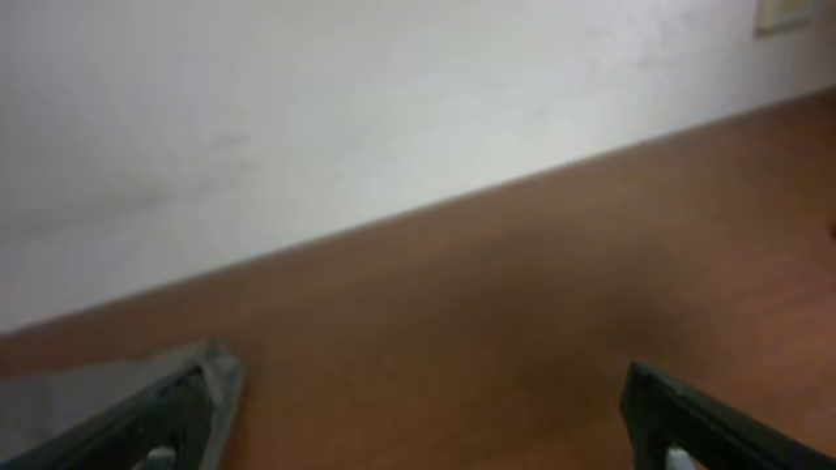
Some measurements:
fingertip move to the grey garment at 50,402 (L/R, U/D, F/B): left by 11.9 inches, then down by 8.0 inches, then forward by 7.0 inches
